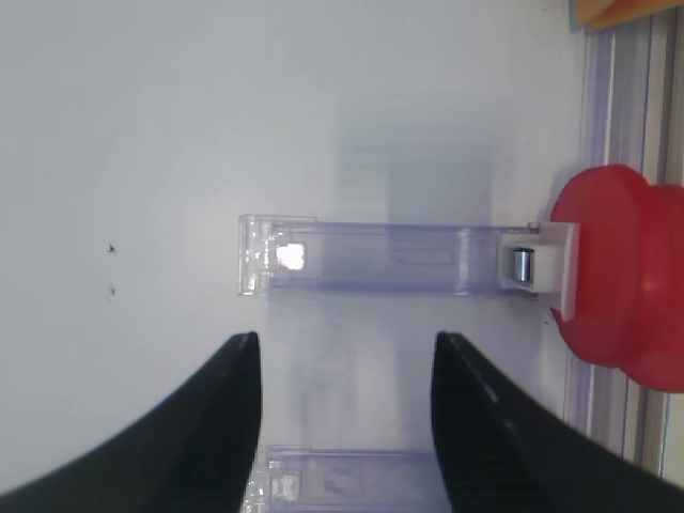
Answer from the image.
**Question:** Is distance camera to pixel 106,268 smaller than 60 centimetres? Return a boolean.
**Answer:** true

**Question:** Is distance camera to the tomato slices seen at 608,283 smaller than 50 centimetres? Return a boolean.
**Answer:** true

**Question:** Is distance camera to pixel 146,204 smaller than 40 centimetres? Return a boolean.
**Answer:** true

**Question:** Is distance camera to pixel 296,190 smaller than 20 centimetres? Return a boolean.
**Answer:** false

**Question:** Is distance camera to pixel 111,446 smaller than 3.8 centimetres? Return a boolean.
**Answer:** false

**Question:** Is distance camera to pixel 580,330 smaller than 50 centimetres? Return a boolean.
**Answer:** true

